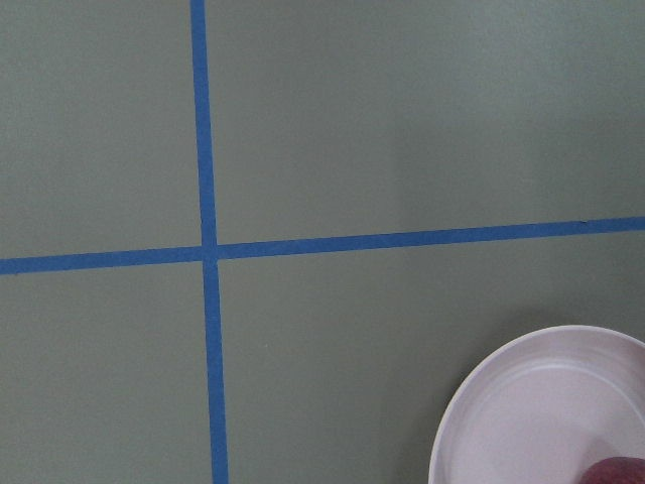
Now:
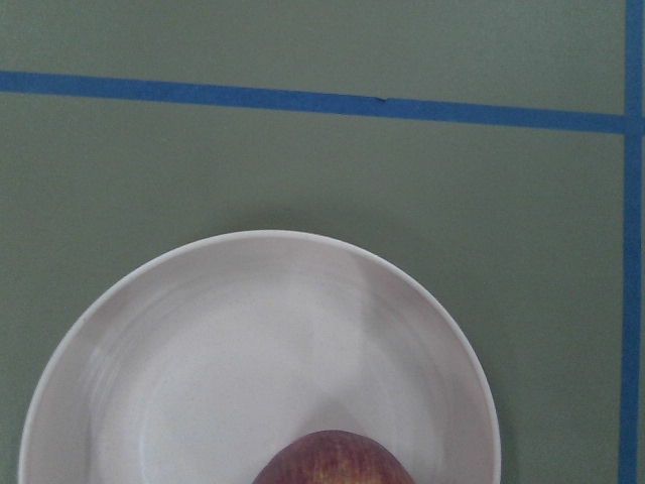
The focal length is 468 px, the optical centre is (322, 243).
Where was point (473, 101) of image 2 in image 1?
[643, 214]
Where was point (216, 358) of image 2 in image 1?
[515, 418]
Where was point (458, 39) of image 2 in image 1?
[625, 174]
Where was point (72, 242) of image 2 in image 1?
[402, 350]
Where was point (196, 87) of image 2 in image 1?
[464, 231]
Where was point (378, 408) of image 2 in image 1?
[629, 438]
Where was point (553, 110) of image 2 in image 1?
out of view
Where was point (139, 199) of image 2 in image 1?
[441, 313]
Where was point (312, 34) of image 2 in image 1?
[532, 185]
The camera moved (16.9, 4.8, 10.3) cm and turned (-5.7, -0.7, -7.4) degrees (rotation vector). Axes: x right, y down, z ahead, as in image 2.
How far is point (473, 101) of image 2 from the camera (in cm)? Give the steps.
Match in image 1: (643, 214)
Lens distortion: small
With the camera's turn undone = (643, 214) rotated by (5.7, 0.7, 7.4) degrees = (658, 209)
Disparity in x = 658 - 473 = 185 px
Pixels from centre = 658 - 322 = 336 px
Depth = (focal length * move right - pixels from centre * move ahead) / disparity = (468 * 16.9 - 336 * 10.3) / 185 = (7909.2 - 3460.8) / 185 = 4448.4 / 185 = 24.0 cm
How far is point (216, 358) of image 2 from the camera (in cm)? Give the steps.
Match in image 1: (515, 418)
Lens distortion: small
With the camera's turn undone = (515, 418) rotated by (5.7, 0.7, 7.4) degrees = (495, 390)
Disparity in x = 495 - 216 = 279 px
Pixels from centre = 495 - 322 = 173 px
Depth = (focal length * move right - pixels from centre * move ahead) / disparity = (468 * 16.9 - 173 * 10.3) / 279 = (7909.2 - 1781.9) / 279 = 6127.3 / 279 = 22.0 cm
